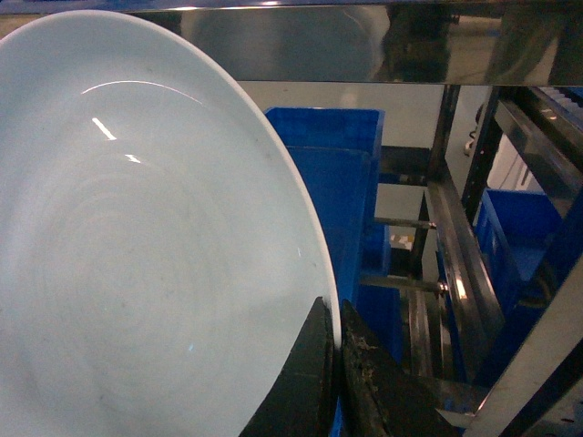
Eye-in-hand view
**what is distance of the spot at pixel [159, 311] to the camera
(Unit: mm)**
It's about 125 millimetres away.

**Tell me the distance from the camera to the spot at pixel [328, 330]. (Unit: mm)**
83 millimetres from the camera.

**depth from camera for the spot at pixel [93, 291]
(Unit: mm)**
That's 134 millimetres.

